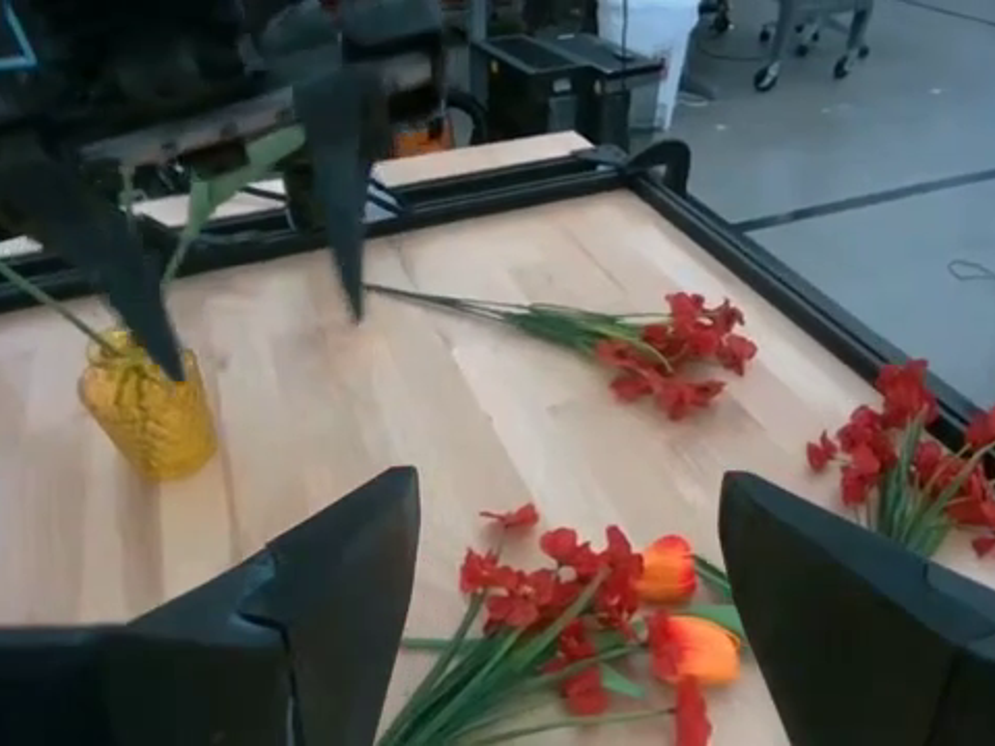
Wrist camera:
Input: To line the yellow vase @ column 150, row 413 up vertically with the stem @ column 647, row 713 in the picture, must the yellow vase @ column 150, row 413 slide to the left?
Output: no
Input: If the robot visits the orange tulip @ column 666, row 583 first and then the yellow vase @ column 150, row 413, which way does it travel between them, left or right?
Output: left
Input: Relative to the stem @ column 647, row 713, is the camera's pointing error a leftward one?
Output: yes
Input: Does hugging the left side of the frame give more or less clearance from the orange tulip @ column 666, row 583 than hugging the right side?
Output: more
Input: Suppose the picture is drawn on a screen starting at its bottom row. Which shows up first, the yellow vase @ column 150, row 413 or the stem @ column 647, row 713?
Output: the stem
